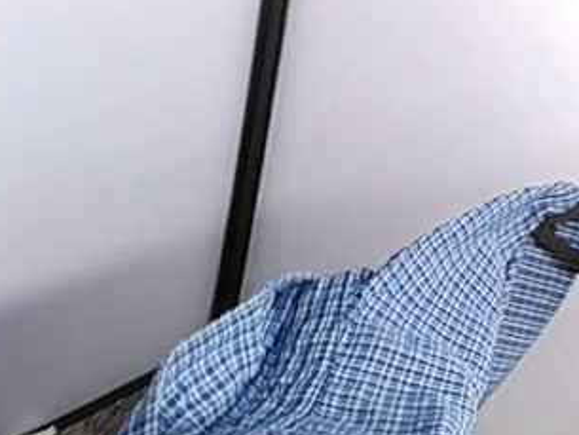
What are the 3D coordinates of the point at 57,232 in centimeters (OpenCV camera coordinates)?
(-26.2, 1.7, 70.6)

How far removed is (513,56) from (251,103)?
37.7 cm

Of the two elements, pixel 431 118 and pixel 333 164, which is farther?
pixel 333 164

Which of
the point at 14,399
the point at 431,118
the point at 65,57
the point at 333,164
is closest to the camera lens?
the point at 65,57

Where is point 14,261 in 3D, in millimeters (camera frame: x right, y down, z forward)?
(-298, 47, 662)

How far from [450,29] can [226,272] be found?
50.3 cm

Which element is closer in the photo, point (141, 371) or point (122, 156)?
point (122, 156)

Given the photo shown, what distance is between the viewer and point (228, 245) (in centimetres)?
100.0

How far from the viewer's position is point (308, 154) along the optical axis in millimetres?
920

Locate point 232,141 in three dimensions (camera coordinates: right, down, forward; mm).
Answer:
(-81, -109, 930)

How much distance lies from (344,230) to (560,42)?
39.0 cm

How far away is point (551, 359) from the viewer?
2.549ft

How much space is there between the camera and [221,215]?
972 mm

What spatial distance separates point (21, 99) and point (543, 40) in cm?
57.6

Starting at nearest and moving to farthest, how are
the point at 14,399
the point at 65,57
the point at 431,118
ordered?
the point at 65,57, the point at 14,399, the point at 431,118

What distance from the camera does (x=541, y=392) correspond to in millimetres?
792

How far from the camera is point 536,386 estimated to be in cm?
79.5

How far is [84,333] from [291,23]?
1.659ft

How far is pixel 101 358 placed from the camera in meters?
0.844

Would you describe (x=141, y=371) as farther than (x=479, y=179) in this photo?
Yes

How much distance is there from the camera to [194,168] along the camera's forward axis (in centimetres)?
87.7

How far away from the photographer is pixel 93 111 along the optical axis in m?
0.689

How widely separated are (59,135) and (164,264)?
288 mm
